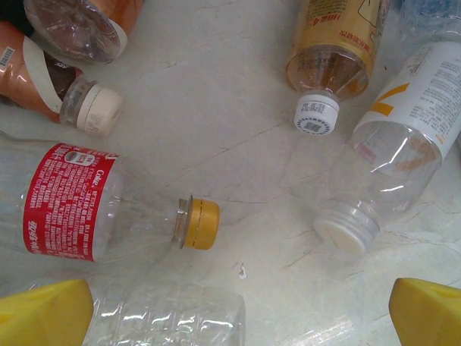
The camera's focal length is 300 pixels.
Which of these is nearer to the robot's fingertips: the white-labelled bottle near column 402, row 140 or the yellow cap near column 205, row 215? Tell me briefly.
The nearer one: the yellow cap.
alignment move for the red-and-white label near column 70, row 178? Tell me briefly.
Roughly 0.081 m to the left and 0.013 m up.
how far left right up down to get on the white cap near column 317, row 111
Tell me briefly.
You'd go 0.054 m to the right and 0.026 m up.
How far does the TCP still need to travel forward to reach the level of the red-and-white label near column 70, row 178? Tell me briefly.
I'd say 0.059 m.
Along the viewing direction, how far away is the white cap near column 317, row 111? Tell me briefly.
It's roughly 0.206 m from the lens.
